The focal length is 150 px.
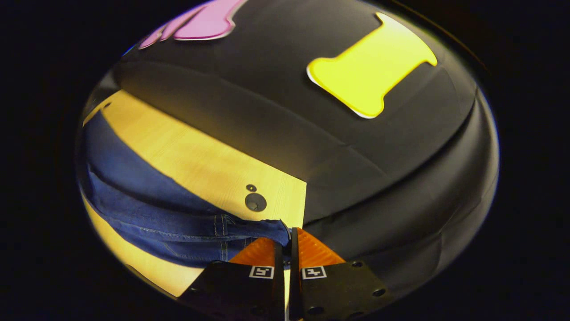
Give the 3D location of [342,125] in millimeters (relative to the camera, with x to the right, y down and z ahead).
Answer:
(108, -82, 247)

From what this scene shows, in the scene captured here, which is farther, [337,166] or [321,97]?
[337,166]

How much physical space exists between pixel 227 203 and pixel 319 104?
29.7 centimetres

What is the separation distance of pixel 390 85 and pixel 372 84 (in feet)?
0.111

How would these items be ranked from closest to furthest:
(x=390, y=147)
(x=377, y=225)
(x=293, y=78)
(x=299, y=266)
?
(x=299, y=266) < (x=293, y=78) < (x=390, y=147) < (x=377, y=225)

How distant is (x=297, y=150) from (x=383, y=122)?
0.203m

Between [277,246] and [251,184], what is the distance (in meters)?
0.277

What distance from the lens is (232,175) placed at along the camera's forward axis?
0.346 m

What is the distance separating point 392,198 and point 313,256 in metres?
0.427

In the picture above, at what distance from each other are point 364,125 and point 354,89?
0.285 ft

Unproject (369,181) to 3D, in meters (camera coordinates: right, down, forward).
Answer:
(0.249, 0.060, 0.371)

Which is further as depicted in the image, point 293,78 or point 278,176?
point 278,176

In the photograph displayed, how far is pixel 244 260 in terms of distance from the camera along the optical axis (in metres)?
0.073

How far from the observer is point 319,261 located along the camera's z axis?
7.0 cm

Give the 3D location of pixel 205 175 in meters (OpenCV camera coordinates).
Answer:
(-0.194, 0.031, 0.306)

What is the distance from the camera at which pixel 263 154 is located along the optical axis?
1.251ft

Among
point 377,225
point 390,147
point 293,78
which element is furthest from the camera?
point 377,225

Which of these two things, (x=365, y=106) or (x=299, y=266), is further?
(x=365, y=106)

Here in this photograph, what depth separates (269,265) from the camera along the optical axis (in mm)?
66

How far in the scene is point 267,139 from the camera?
0.326m

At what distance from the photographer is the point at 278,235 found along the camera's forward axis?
0.359 ft

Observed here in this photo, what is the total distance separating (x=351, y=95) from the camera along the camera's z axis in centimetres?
18.5

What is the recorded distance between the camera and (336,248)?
16.97 inches
